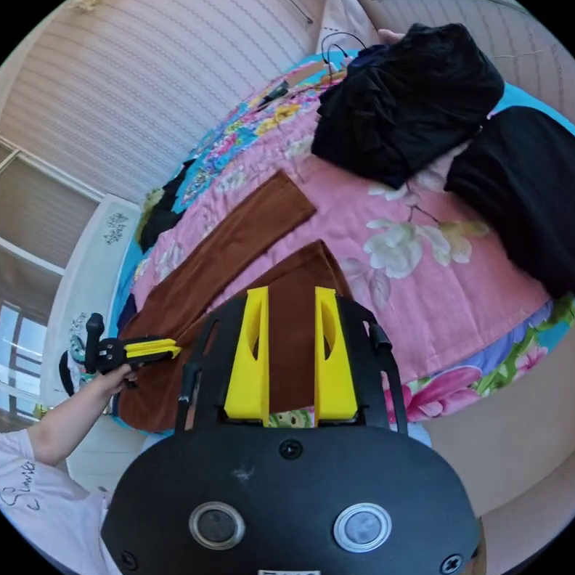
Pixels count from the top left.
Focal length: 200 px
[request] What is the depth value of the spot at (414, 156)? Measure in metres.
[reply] Its depth is about 0.219 metres.
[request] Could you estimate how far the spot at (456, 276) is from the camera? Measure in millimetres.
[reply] It's 177 millimetres away.
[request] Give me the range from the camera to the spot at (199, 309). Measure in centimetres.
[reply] I'd say 41.6 centimetres.
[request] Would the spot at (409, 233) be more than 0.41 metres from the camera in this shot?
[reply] Nope.
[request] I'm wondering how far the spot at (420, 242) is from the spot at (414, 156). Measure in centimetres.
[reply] Somewhere around 13.2 centimetres.
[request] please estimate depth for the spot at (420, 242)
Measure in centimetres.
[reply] 21.3 centimetres or so.
